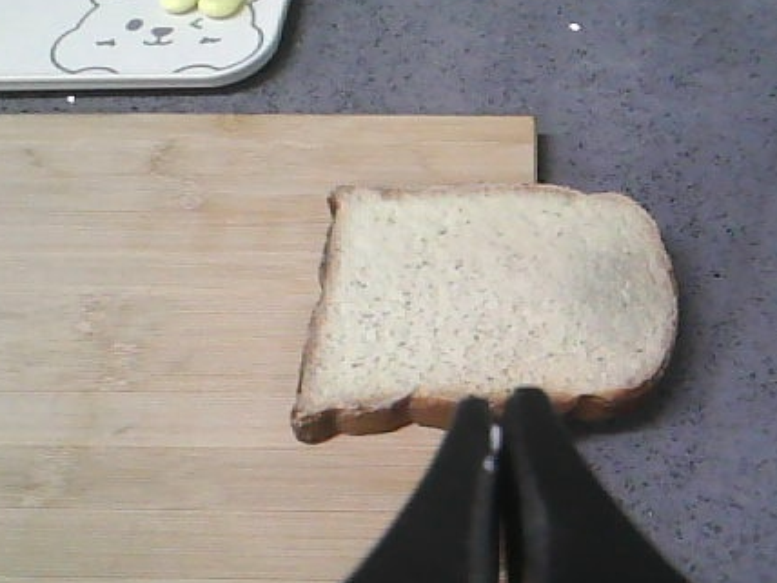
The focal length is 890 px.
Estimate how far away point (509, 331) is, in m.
0.329
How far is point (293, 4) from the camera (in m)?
0.521
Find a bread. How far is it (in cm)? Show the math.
Pixel: (485, 304)
Edge pixels: (312, 315), (677, 308)
Span in the image = √((677 − 312)² + (315 − 308)²) = 365 px
Real span ≈ 13.7 cm
Distance from the camera = focal length × real span ÷ span in the image = 890 × 13.7 ÷ 365 = 33.4 cm
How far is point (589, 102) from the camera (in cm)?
45.7
